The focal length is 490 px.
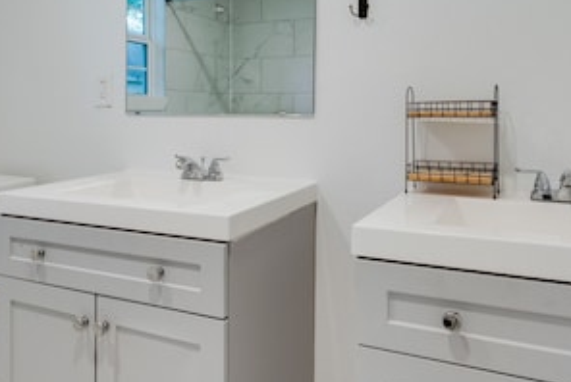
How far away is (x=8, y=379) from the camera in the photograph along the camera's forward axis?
1549 mm

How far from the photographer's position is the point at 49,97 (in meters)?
2.06

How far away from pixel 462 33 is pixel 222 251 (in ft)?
2.81

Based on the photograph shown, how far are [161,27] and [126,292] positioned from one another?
3.10 feet

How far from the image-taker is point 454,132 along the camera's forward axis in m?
1.33

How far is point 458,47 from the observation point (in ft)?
4.24

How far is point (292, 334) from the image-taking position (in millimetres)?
1467

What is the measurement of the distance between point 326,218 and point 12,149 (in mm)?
1491

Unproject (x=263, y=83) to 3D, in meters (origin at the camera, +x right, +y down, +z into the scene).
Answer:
(-0.07, -0.36, 1.58)

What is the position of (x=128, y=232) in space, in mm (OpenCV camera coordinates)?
(-381, 87, 1265)

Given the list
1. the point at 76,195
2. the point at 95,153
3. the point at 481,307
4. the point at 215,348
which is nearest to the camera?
the point at 481,307

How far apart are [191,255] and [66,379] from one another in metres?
0.56

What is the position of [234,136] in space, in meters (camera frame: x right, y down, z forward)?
(-0.17, -0.20, 1.67)

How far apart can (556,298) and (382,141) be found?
27.3 inches

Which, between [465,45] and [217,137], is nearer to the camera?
[465,45]

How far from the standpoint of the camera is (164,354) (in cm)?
127

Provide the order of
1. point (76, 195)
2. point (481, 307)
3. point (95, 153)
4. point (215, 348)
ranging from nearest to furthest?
point (481, 307) < point (215, 348) < point (76, 195) < point (95, 153)

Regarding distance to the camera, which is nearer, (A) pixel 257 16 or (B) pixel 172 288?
(B) pixel 172 288

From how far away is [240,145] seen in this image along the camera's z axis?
1.66 metres

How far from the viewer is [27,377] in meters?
1.51

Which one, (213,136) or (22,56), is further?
(22,56)

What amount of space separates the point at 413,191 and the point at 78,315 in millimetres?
952

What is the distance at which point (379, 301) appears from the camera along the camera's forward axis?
39.0 inches
